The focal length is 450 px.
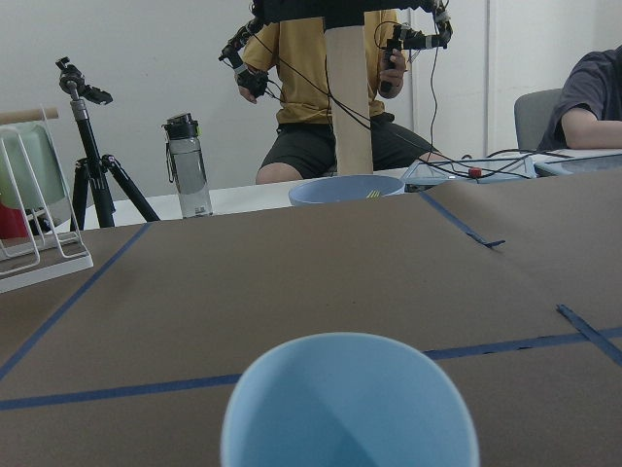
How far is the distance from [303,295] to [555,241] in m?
0.254

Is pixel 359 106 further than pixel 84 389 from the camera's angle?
Yes

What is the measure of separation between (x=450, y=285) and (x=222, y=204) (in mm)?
862

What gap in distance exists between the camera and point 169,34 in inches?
88.84

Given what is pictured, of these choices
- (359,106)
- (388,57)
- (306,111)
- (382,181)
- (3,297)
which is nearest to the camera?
(3,297)

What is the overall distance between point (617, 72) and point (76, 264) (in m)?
1.584

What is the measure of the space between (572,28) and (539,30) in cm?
18.5

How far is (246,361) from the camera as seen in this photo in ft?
1.001

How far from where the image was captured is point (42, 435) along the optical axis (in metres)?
0.257

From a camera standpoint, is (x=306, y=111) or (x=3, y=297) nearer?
(x=3, y=297)

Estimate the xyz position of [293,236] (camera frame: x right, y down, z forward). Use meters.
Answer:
(-0.022, 0.001, 0.539)

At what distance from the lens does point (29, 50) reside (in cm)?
222.0

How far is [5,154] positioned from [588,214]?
0.634 m

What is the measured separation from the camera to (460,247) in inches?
17.79

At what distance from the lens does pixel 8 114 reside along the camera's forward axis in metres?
0.481

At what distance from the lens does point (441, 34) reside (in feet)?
4.093

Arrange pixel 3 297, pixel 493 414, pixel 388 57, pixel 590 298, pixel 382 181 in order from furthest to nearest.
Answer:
pixel 388 57
pixel 382 181
pixel 3 297
pixel 590 298
pixel 493 414

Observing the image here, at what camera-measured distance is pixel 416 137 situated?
1.550 m

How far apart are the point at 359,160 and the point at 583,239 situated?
0.839 m

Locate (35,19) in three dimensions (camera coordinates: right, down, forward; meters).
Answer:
(-1.342, -1.050, 2.182)

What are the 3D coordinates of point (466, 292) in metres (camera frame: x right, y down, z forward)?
(0.125, 0.045, 0.363)

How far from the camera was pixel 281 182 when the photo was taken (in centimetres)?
136.4
